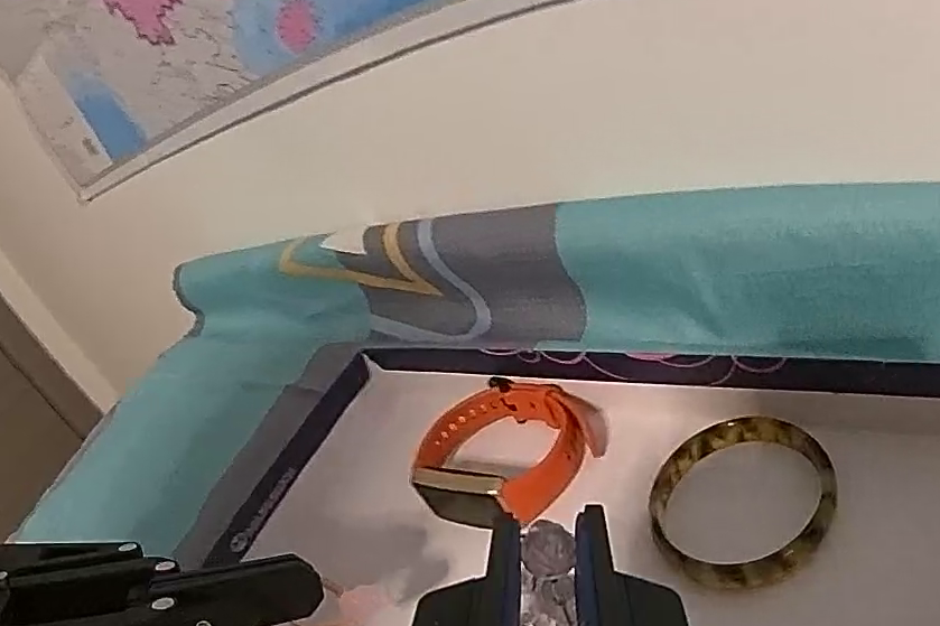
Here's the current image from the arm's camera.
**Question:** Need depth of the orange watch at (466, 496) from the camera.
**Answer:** 0.239 m.

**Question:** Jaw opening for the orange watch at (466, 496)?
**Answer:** 0.067 m.

